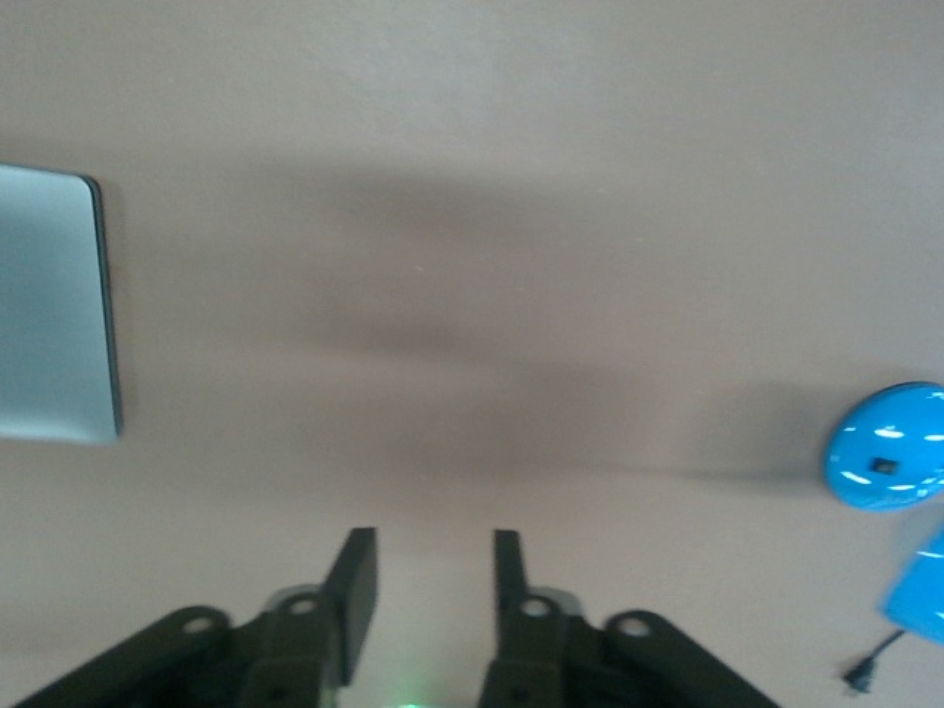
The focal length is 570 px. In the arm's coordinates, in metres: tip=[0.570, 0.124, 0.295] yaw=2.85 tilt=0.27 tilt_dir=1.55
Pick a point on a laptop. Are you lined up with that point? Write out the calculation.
Laptop: at (55, 309)
Going straight down, the gripper lands at: (427, 291)
Gap right in the image ≈ -0.273 m
Gap up in the image ≈ -0.001 m
Image right, in the arm's axes = (cos(yaw), sin(yaw)) = (cos(2.85), sin(2.85)) = (-0.958, 0.287)
Image up, in the arm's axes = (-sin(yaw), cos(yaw)) = (-0.287, -0.958)
Move = gap right × image right + gap up × image up = -0.273 × (-0.958, 0.287) + (-0.001) × (-0.287, -0.958) = (0.262, -0.077) m
Goal = tip + move = (0.570, 0.124) + (0.262, -0.077) = (0.832, 0.047) m
Distance to move = √(0.262² + (-0.077)²) = 0.273 m
Lined up (within 0.02 m)? 0.273 ≥ 0.02, so no
